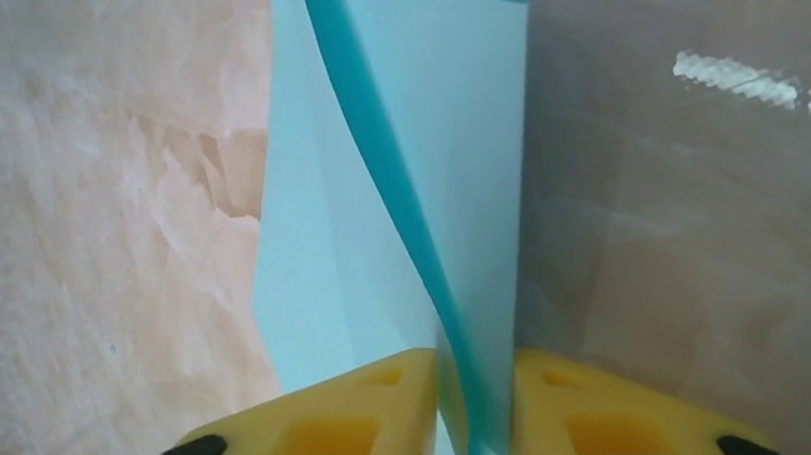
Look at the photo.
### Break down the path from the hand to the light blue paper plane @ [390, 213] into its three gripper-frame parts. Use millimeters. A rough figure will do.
The move is 16 mm to the left, 14 mm up and 28 mm forward.

